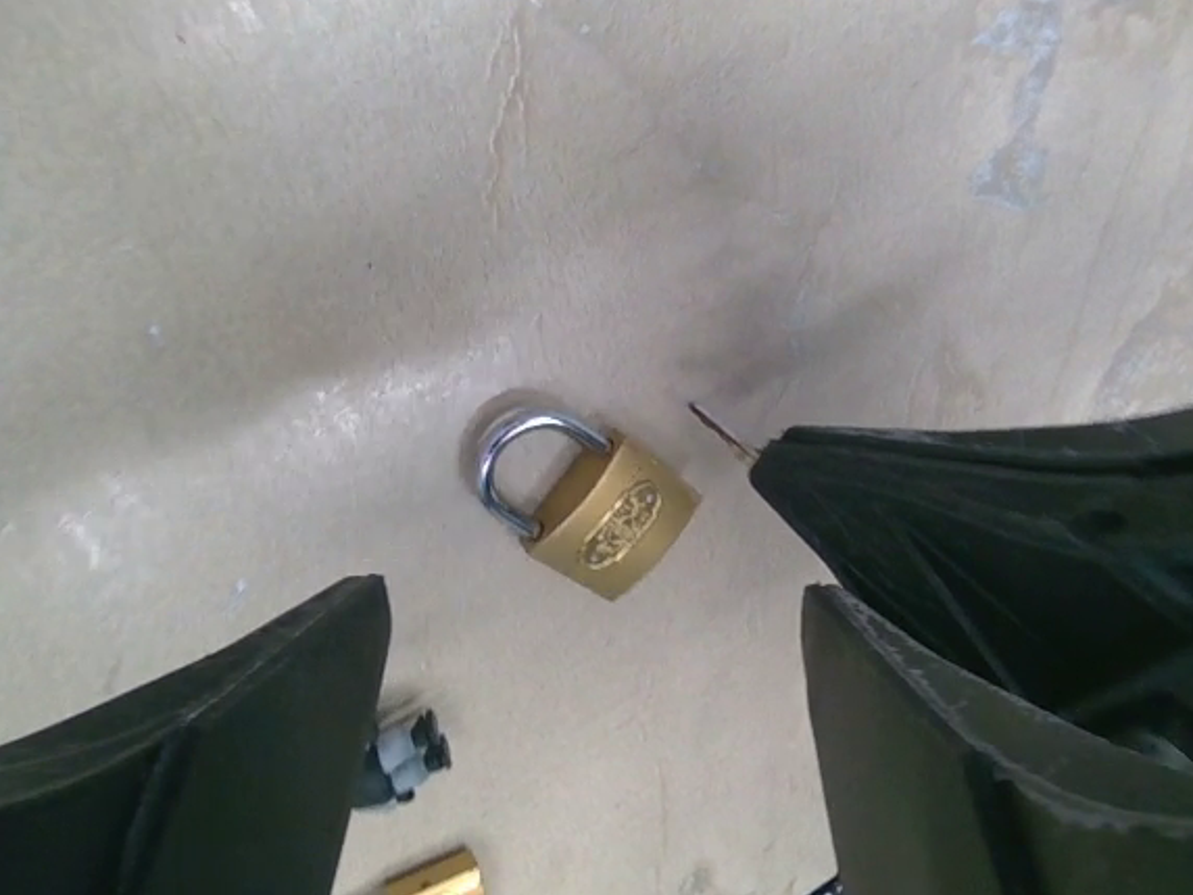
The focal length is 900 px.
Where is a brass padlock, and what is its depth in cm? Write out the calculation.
Position in the image: (603, 526)
Edge pixels: (529, 554), (620, 434)
Span in the image = sqrt((620 - 529)^2 + (554 - 434)^2) = 151 px
Actual span ≈ 3.6 cm
Distance from the camera = focal length * actual span / span in the image = 900 * 3.6 / 151 = 21.5 cm
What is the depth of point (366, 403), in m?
0.190
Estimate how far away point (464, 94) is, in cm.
17.6
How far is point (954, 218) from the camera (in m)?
0.251
